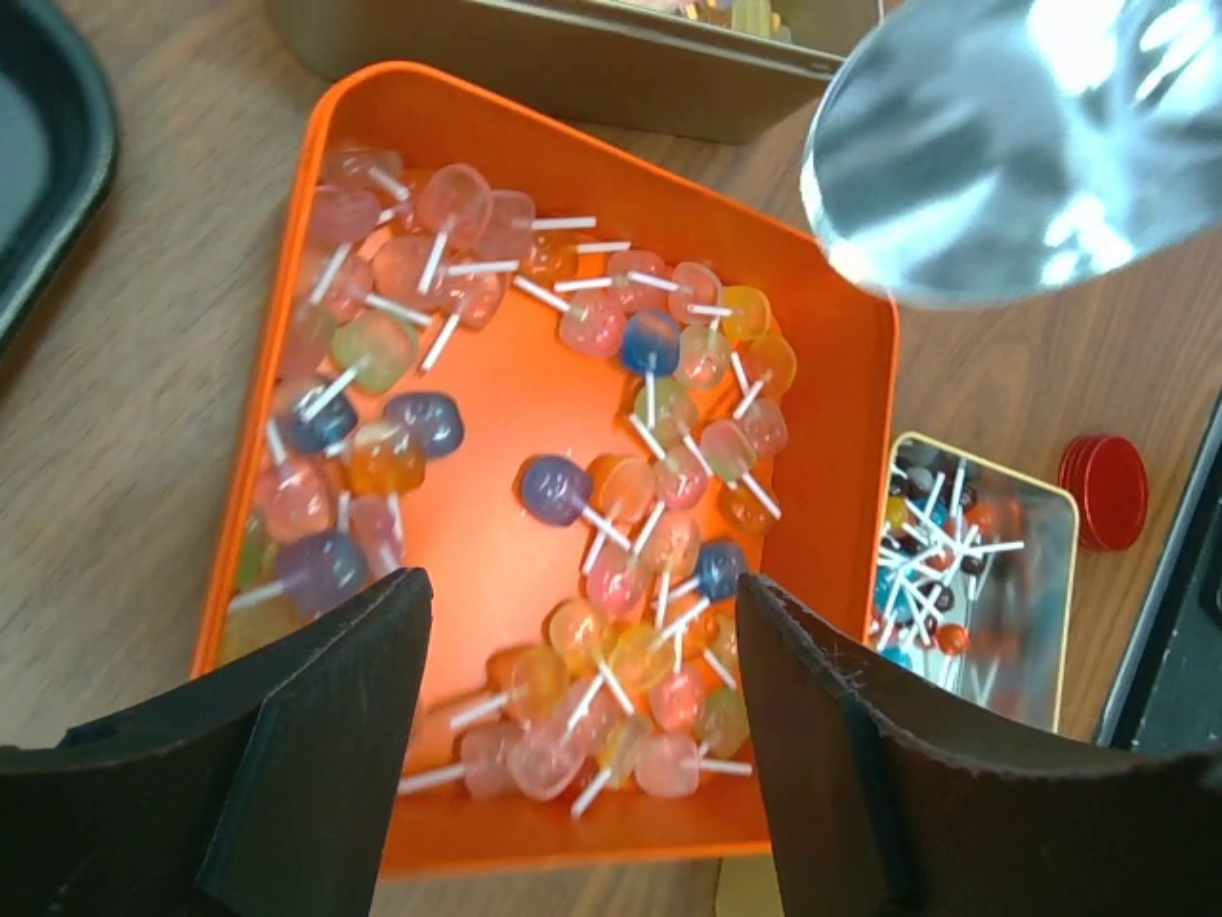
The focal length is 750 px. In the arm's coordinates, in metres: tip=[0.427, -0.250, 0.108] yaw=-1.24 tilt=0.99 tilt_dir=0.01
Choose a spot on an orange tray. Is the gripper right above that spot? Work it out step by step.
Orange tray: pixel (531, 400)
Going straight down, the gripper lands at: (464, 563)
Gap right in the image ≈ 0.022 m
Gap up in the image ≈ 0.052 m
Image right, in the arm's axes = (cos(yaw), sin(yaw)) = (cos(-1.24), sin(-1.24)) = (0.325, -0.946)
Image up, in the arm's axes = (-sin(yaw), cos(yaw)) = (0.946, 0.325)
Move = gap right × image right + gap up × image up = 0.022 × (0.325, -0.946) + 0.052 × (0.946, 0.325) = (0.056, -0.004) m
Target = tip + move = (0.427, -0.250) + (0.056, -0.004) = (0.483, -0.254) m
Length of the move = √(0.056² + (-0.004)²) = 0.056 m
Lined up (within 0.02 m)? 0.056 ≥ 0.02, so no
